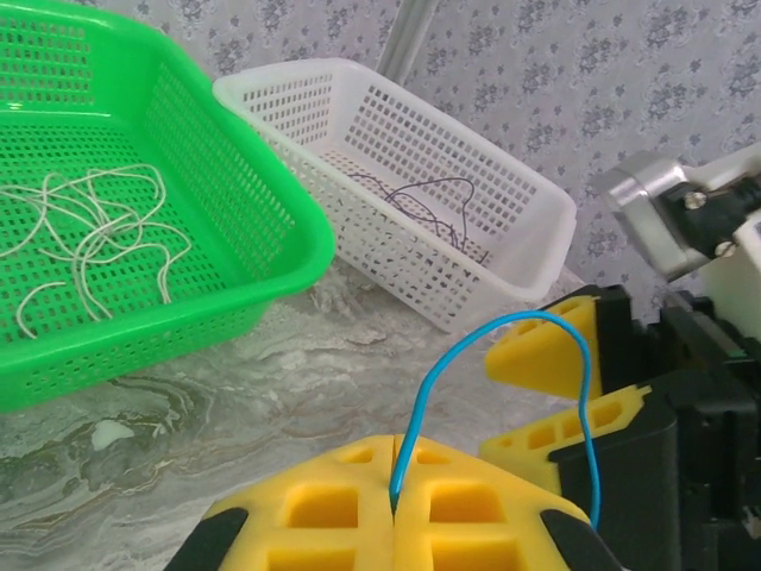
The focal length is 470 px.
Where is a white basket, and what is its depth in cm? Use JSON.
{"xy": [334, 119], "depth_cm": 60.4}
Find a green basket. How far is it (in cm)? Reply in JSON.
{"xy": [101, 94], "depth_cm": 46.1}
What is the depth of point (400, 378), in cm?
39.6
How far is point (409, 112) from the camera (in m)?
0.585
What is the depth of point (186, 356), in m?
0.334
